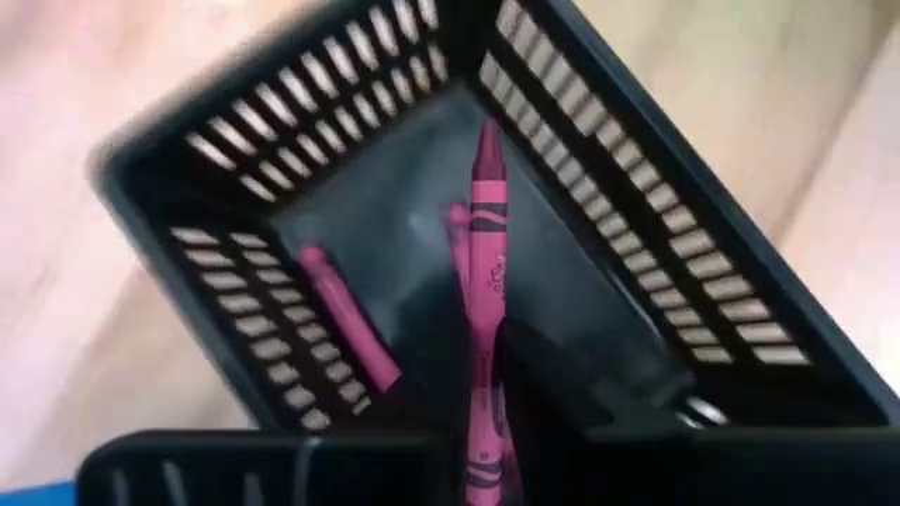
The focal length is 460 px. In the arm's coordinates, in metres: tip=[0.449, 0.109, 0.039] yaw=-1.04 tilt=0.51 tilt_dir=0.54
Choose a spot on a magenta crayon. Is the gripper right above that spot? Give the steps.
Magenta crayon: at (483, 287)
Spot straight below the gripper: (482, 332)
Offset right in the image: about -0.002 m
Offset up in the image: about 0.010 m
Image right, in the arm's axes = (cos(yaw), sin(yaw)) = (cos(-1.04), sin(-1.04)) = (0.506, -0.862)
Image up, in the arm's axes = (-sin(yaw), cos(yaw)) = (0.862, 0.506)
Move = offset right * image right + offset up * image up = -0.002 * (0.506, -0.862) + 0.010 * (0.862, 0.506) = (0.008, 0.007) m
Target = tip + move = (0.449, 0.109) + (0.008, 0.007) = (0.457, 0.116) m
Length of the move = sqrt(0.008^2 + 0.007^2) = 0.011 m
Lined up (within 0.02 m)? 0.011 < 0.02, so yes
